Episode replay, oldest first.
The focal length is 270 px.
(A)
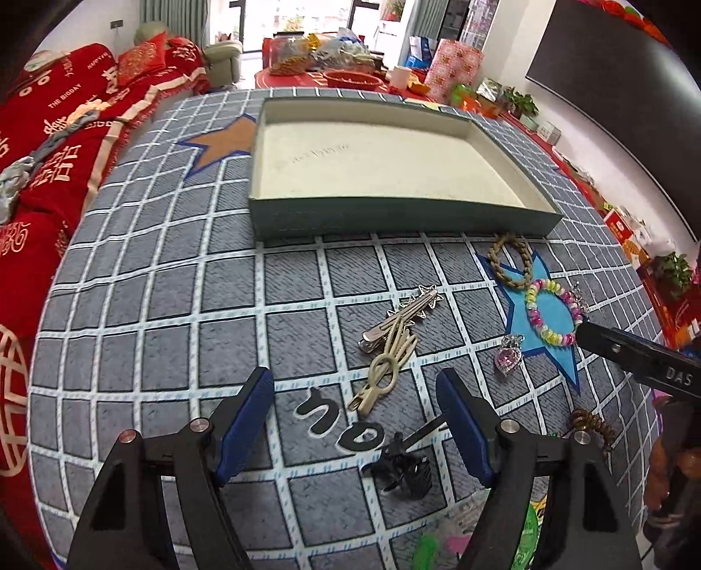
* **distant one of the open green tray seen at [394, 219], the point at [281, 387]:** open green tray seen at [394, 219]
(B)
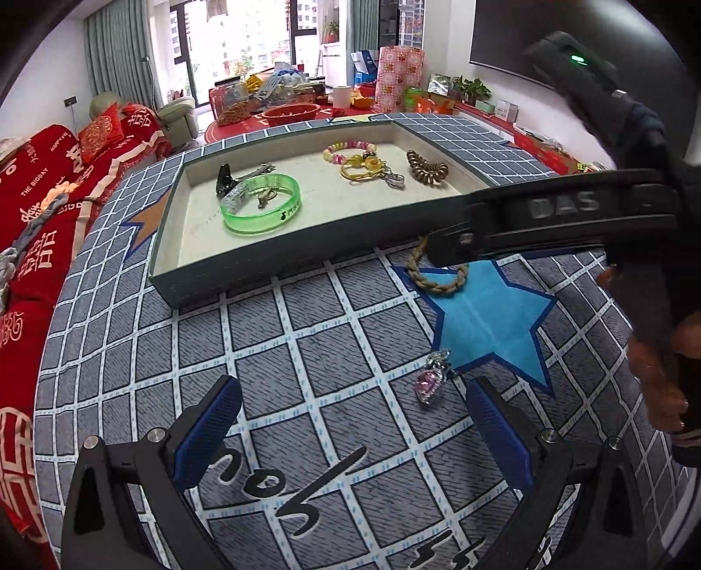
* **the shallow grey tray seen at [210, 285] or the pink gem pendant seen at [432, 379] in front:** pink gem pendant
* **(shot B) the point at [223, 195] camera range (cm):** 24.4
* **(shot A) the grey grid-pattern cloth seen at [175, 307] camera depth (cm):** 16.7
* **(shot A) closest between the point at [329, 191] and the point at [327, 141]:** point at [329, 191]
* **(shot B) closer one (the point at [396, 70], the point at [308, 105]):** point at [308, 105]
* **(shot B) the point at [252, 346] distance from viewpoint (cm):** 15.1
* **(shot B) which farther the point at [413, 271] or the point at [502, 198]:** point at [413, 271]
